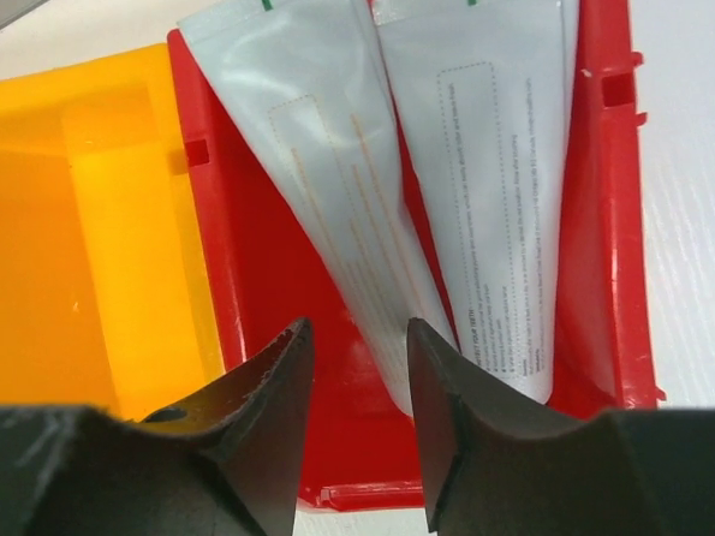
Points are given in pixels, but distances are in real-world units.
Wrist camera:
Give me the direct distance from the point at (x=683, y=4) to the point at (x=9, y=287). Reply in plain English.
From the point at (x=683, y=4) to the point at (x=9, y=287) it is 0.289 m.
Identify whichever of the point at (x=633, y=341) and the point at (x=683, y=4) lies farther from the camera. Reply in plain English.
From the camera's viewpoint, the farther of the point at (x=633, y=341) and the point at (x=683, y=4) is the point at (x=683, y=4).
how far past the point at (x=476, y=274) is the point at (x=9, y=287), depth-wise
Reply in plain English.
The depth gap between the point at (x=476, y=274) and the farther point at (x=9, y=287) is 0.050 m.
